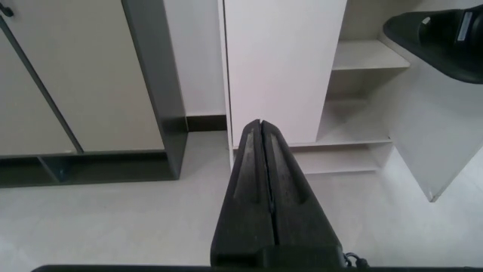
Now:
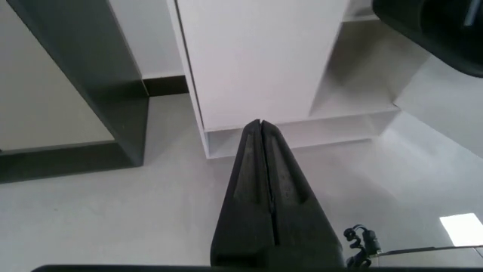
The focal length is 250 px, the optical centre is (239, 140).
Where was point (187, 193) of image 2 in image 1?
[213, 202]
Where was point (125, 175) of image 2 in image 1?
[164, 186]
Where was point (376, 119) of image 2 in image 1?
[377, 153]
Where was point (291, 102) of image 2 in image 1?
[301, 127]
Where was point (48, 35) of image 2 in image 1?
[145, 65]
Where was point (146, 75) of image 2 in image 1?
[189, 113]
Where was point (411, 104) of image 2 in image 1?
[401, 135]
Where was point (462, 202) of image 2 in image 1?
[465, 229]
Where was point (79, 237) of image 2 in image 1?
[121, 230]
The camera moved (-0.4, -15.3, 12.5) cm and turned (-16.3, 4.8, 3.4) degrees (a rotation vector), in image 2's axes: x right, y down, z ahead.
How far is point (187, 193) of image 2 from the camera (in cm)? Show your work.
In image 1: (213, 202)
Lens distortion: small
Corrected for the turn = (213, 202) rotated by (16.3, -4.8, -3.4) degrees = (194, 132)
Parallax in y = 132 - 193 = -61 px
Pixels from centre = 132 - 140 = -8 px
Depth = (focal length × move down - pixels from centre × move ahead) / parallax = (250 × (-15.3) - (-8) × 12.5) / (-61) = (-3825 - (-100)) / (-61) = -3725 / (-61) = 61.1 cm
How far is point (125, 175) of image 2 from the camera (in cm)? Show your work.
In image 1: (164, 186)
Lens distortion: small
Corrected for the turn = (164, 186) rotated by (16.3, -4.8, -3.4) degrees = (142, 120)
Parallax in y = 120 - 175 = -55 px
Pixels from centre = 120 - 140 = -20 px
Depth = (focal length × move down - pixels from centre × move ahead) / parallax = (250 × (-15.3) - (-20) × 12.5) / (-55) = (-3825 - (-250)) / (-55) = -3575 / (-55) = 65.0 cm
